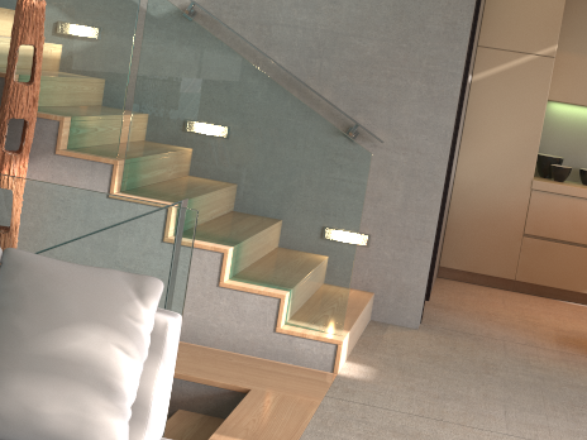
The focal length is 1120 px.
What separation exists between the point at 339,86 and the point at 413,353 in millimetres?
1716

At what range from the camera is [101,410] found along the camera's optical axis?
287cm

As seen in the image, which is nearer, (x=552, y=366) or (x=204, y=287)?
(x=204, y=287)

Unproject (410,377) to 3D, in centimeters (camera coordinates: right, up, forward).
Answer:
(60, -81, 579)

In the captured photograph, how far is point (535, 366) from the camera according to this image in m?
6.49

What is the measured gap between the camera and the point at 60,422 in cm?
288

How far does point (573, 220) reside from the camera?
28.6ft

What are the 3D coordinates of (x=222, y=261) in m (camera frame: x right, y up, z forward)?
(-0.36, -0.21, 5.67)

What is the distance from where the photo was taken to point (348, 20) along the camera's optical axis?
22.4 feet

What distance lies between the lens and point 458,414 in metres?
5.27

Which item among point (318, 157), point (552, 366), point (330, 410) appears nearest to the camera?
point (330, 410)

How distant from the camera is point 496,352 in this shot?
6684 mm

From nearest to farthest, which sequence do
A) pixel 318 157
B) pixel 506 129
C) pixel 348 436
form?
1. pixel 348 436
2. pixel 318 157
3. pixel 506 129

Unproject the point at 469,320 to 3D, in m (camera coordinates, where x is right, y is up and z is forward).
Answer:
(1.17, -0.67, 7.48)

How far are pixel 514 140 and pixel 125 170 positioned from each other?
3929mm

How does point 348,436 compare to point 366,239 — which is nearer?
point 348,436

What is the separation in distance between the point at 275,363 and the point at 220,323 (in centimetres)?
35

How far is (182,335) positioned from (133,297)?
9.29 ft

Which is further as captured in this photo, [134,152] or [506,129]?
[506,129]

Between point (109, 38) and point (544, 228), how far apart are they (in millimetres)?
4311

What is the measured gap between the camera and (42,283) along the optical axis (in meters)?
2.97

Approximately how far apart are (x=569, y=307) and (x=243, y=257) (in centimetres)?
372

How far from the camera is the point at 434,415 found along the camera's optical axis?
5193 millimetres
